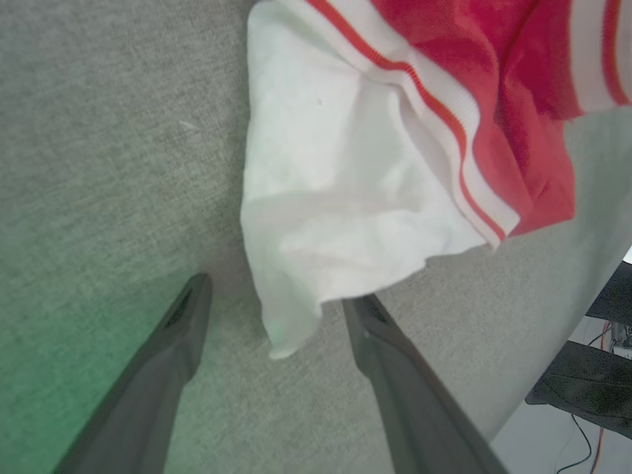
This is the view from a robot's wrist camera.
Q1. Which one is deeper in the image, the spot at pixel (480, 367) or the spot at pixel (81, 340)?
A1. the spot at pixel (480, 367)

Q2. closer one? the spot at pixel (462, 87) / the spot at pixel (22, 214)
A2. the spot at pixel (22, 214)

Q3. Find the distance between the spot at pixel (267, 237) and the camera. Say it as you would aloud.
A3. four inches

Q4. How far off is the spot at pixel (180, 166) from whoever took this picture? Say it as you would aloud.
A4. four inches

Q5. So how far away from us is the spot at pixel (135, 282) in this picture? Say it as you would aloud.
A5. four inches

